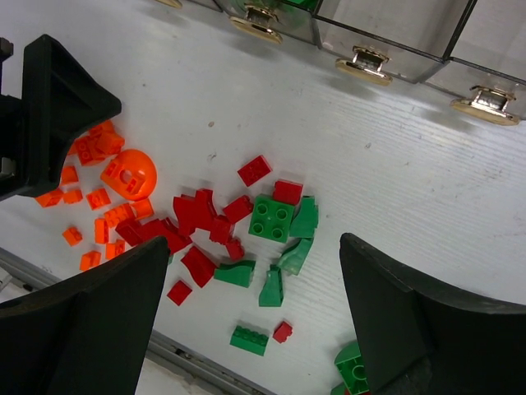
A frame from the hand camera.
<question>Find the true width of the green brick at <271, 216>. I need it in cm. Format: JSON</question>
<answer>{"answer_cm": 3.1}</answer>
